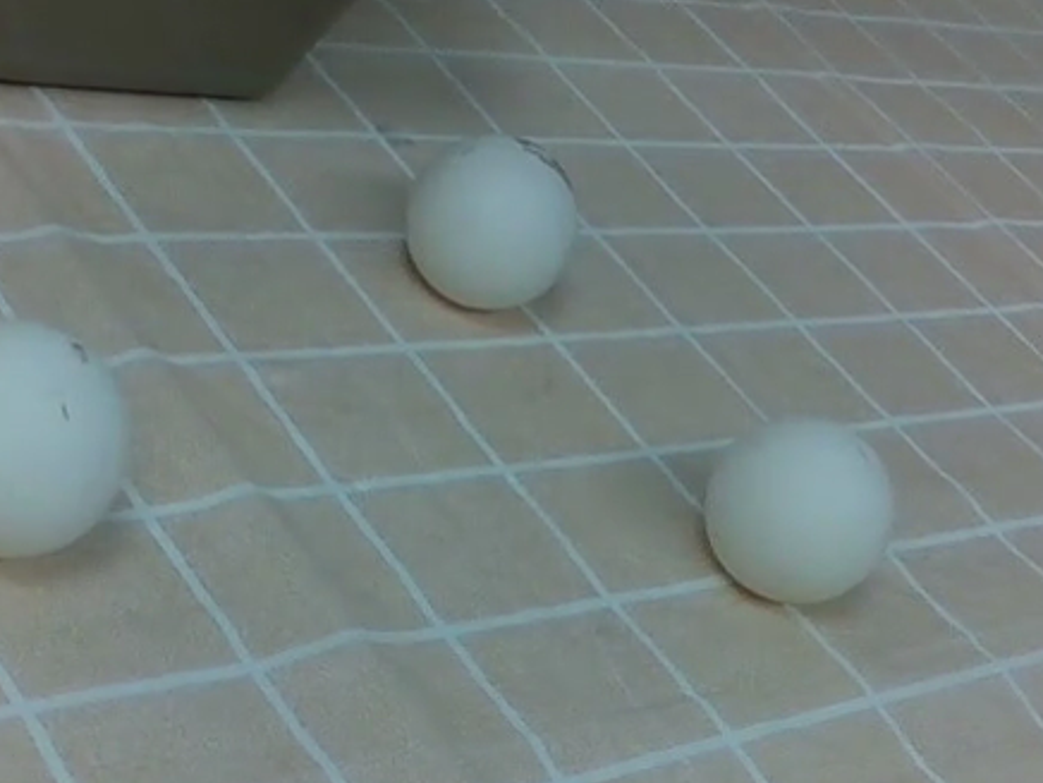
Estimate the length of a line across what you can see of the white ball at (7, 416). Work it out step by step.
True span ≈ 3.8 cm
Opposite edges: (7, 322), (7, 556)
Span in pixels = 556 − 322 = 234 px
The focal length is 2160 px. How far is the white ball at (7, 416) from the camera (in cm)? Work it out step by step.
Distance = focal length × true span ÷ span in pixels = 2160 × 3.8 ÷ 234 = 35.1 cm
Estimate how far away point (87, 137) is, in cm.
47.5
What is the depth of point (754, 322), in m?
0.56
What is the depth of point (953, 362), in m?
0.59
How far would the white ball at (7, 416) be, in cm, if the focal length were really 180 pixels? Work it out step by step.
Distance = focal length × true span ÷ span in pixels = 180 × 3.8 ÷ 234 = 2.9 cm
